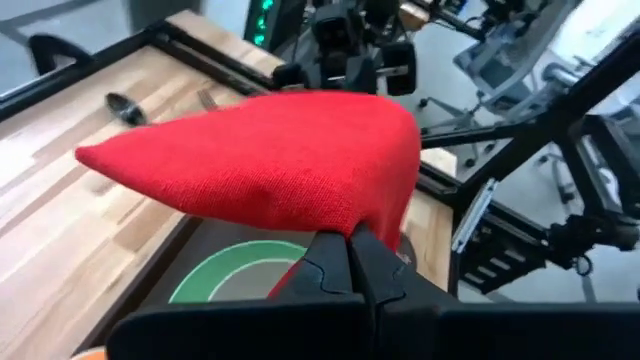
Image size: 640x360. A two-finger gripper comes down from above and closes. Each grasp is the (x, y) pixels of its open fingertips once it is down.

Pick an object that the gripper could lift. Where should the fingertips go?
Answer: [[103, 117], [138, 99]]

